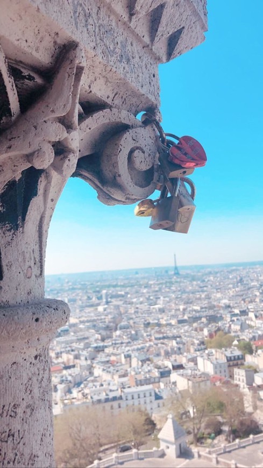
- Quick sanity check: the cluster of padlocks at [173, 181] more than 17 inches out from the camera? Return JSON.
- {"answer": true}
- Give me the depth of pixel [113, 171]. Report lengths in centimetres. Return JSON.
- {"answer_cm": 91.2}
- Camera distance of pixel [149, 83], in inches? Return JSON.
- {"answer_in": 36.4}
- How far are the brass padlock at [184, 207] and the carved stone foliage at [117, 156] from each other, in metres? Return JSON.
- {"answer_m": 0.118}
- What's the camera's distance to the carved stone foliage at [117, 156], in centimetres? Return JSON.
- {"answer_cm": 90.8}
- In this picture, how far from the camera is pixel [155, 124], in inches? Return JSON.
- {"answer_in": 37.0}
